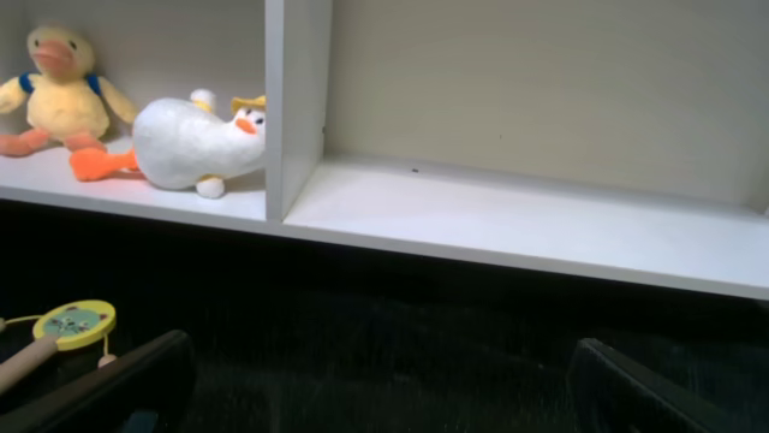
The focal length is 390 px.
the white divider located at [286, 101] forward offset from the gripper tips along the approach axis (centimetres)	21
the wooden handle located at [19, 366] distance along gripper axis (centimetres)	7
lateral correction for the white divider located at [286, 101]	left
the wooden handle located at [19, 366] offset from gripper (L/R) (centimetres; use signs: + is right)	-24
